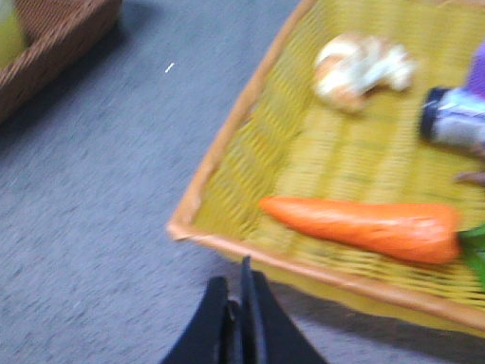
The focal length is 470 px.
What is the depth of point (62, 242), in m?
0.372
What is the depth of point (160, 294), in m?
0.339
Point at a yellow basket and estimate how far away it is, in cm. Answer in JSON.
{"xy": [282, 143], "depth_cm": 42.8}
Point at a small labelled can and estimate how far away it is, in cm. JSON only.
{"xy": [458, 118], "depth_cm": 40.2}
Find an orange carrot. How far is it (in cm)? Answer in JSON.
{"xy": [419, 232], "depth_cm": 31.8}
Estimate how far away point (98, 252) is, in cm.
36.5
